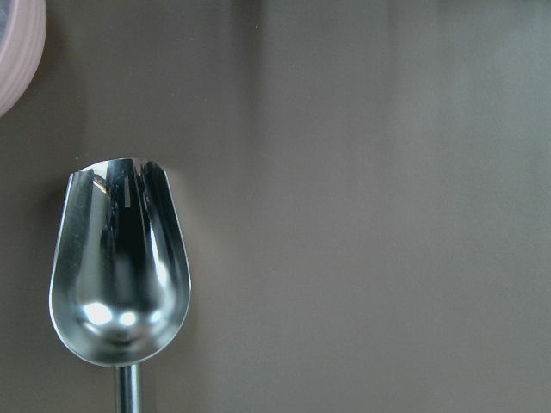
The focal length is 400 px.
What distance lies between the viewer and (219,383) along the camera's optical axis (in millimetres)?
325

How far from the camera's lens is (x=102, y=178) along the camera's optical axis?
0.296 meters

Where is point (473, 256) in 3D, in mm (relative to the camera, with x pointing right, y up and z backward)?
(166, -44, -336)

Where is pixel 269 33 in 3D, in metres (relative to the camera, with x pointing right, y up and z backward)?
(-0.006, 0.135, -0.314)

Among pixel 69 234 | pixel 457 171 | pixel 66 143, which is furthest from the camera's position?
pixel 457 171

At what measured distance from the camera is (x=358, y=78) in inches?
12.64

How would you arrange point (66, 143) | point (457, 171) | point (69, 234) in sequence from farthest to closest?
1. point (457, 171)
2. point (66, 143)
3. point (69, 234)

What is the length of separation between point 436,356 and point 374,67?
0.810 ft

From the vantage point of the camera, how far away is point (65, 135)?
307 millimetres

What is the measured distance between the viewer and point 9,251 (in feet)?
1.012

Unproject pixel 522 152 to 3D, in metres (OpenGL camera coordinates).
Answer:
(0.206, 0.044, -0.334)

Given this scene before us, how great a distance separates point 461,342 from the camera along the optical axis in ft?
1.111

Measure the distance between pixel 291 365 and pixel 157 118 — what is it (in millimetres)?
227

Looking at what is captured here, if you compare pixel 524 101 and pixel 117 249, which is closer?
pixel 117 249

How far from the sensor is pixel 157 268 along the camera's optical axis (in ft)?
0.965

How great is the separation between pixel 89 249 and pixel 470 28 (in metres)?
0.345

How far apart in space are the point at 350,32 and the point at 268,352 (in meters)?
0.268

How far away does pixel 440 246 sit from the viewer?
333mm

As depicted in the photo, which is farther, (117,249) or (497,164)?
(497,164)

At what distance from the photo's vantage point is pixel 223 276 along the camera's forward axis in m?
0.322

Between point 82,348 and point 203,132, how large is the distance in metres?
0.179

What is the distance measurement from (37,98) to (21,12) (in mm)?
100

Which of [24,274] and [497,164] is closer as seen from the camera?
[24,274]
